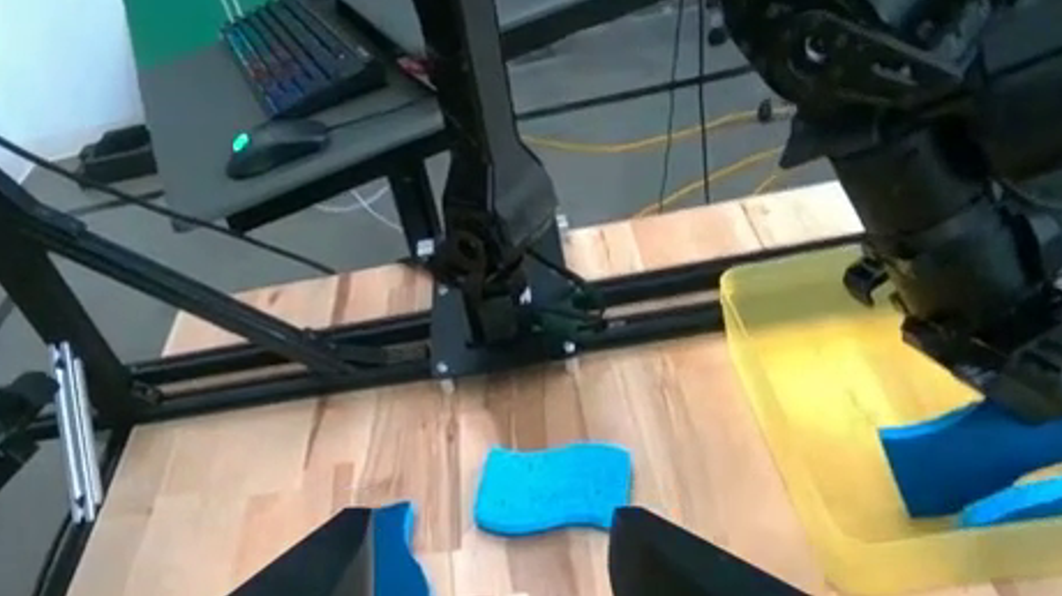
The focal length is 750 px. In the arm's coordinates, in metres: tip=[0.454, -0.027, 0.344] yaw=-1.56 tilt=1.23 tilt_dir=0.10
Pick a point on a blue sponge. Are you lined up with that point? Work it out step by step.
Blue sponge: pixel (947, 463)
Going straight down, the gripper lands: below the picture
Offset right in the picture ≈ 0.226 m
Offset up in the picture ≈ 0.235 m
Picture right, in the arm's axes = (cos(yaw), sin(yaw)) = (cos(-1.56), sin(-1.56)) = (0.011, -1.000)
Picture up, in the arm's axes = (-sin(yaw), cos(yaw)) = (1.000, 0.011)
Move = offset right × picture right + offset up × picture up = 0.226 × (0.011, -1.000) + 0.235 × (1.000, 0.011) = (0.237, -0.223) m
Target = tip + move = (0.454, -0.027) + (0.237, -0.223) = (0.691, -0.250) m
Distance to move = √(0.237² + (-0.223)²) = 0.325 m
Lined up (within 0.02 m)? 0.325 ≥ 0.02, so no
